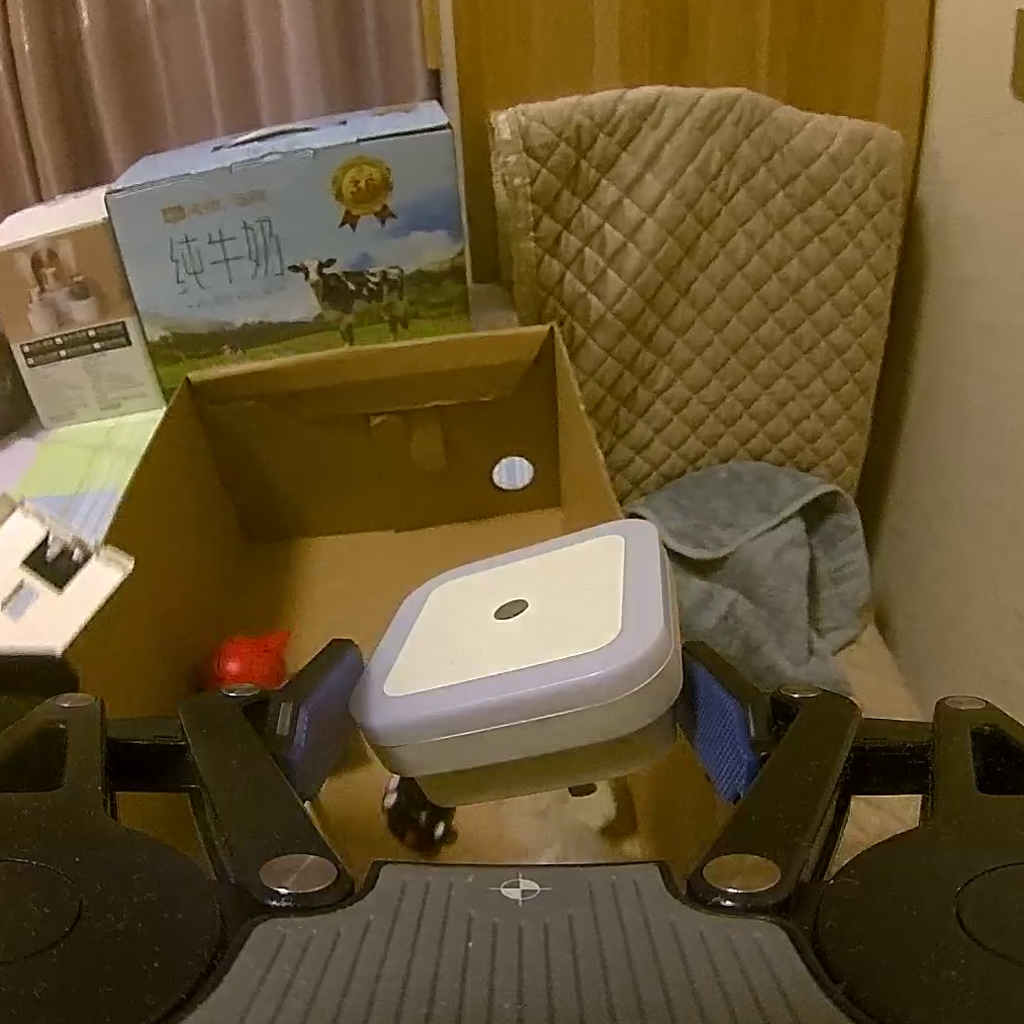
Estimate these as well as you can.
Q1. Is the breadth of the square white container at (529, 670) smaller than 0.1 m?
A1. Yep.

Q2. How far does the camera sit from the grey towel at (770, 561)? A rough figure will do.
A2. Seen from the camera, the grey towel at (770, 561) lies at a depth of 73 cm.

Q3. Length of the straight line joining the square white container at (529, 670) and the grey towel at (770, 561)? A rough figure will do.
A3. Between the square white container at (529, 670) and the grey towel at (770, 561), the distance is 66 cm.

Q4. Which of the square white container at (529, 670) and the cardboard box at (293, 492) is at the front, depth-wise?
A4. In the depth comparison of the square white container at (529, 670) and the cardboard box at (293, 492), the closer one is the square white container.

